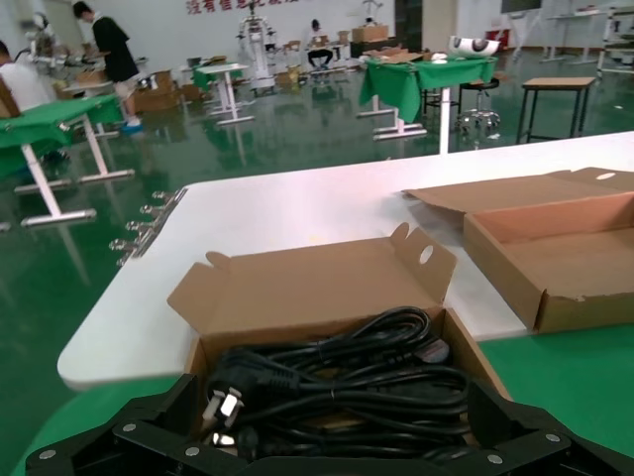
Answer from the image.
Of the surface at (213,313) and the surface at (301,417), the camera is closer to the surface at (301,417).
The surface at (27,53) appears at a camera distance of 4.733 m.
The surface at (271,128) lies at roughly 4.613 m from the camera.
The range from the camera to the surface at (187,332) is 0.432 m.
The depth at the surface at (436,411) is 0.262 m.
The depth of the surface at (57,294) is 1.956 m.
In the real scene, the surface at (301,417) and the surface at (187,332) are separated by 0.194 m, point to point.
